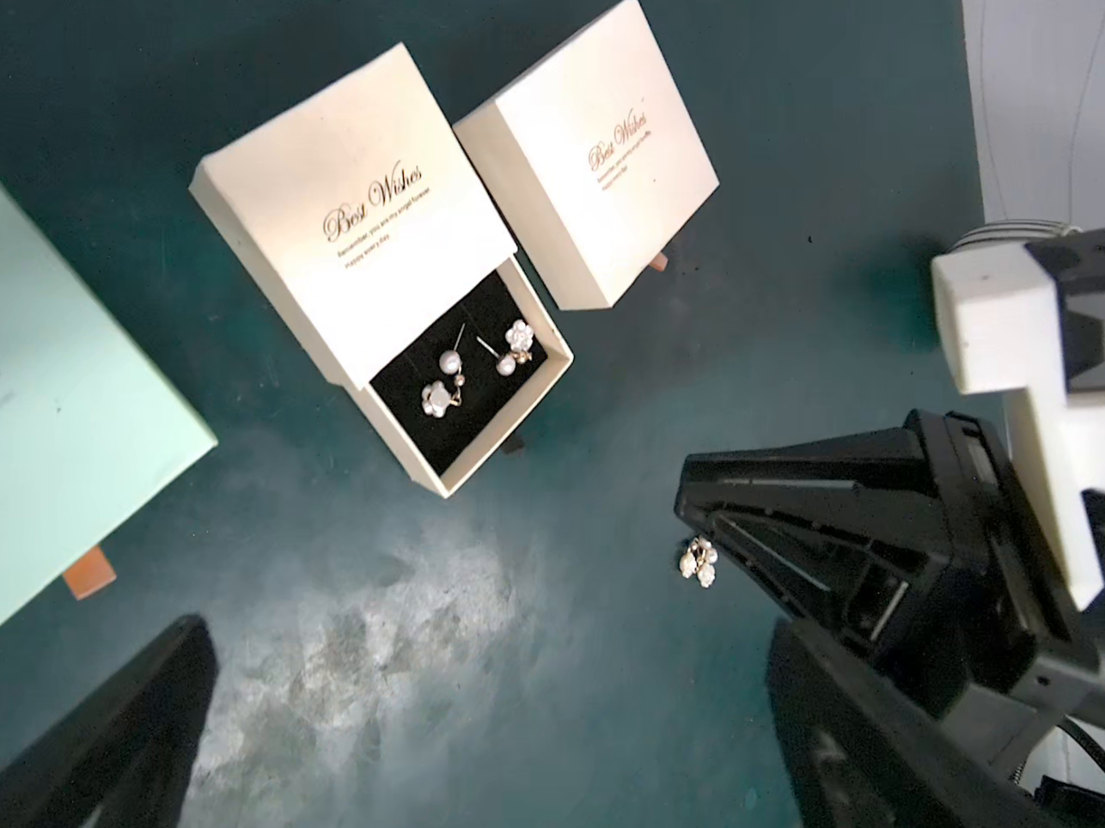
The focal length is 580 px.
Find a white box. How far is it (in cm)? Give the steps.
Position in the image: (585, 147)
Edge pixels: (542, 59), (657, 252)
Size in pixels = sqrt((657 - 542)^2 + (252 - 59)^2) = 225 px
Actual size: about 8.9 cm
Distance = focal length * actual size / size in pixels = 580 * 8.9 / 225 = 22.9 cm
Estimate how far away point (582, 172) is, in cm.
23.3
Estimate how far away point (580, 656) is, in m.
0.28
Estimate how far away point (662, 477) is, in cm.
30.7
